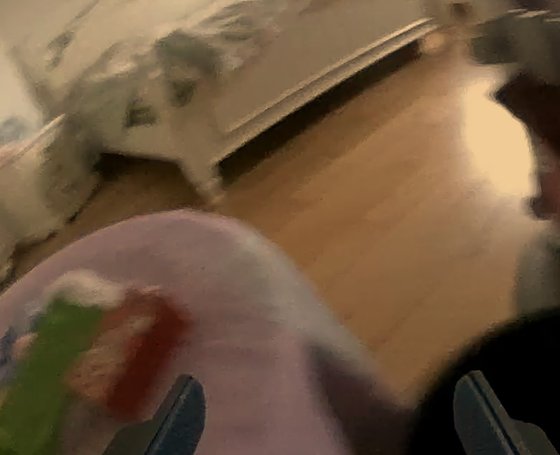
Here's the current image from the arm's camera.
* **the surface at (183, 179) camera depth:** 2.4m
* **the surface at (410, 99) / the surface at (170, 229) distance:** 1.9m
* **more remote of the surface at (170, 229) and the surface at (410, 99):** the surface at (410, 99)
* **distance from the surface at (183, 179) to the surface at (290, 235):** 1.0m
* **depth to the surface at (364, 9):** 2.2m
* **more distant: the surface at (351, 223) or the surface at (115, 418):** the surface at (351, 223)
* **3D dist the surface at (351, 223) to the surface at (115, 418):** 1.2m
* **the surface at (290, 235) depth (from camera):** 1.5m
